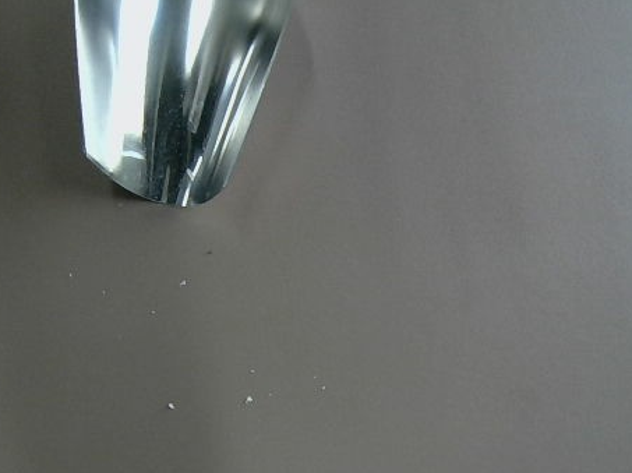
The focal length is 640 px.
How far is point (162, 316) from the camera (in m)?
0.326
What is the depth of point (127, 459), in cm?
32.7
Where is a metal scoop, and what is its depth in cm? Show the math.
Pixel: (173, 48)
Endpoints: (81, 90), (261, 90)
Size in pixels = 261 - 81 = 180 px
Actual size ≈ 8.2 cm
Distance from the camera = focal length * actual size / size in pixels = 640 * 8.2 / 180 = 29.2 cm
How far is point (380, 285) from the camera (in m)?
0.329
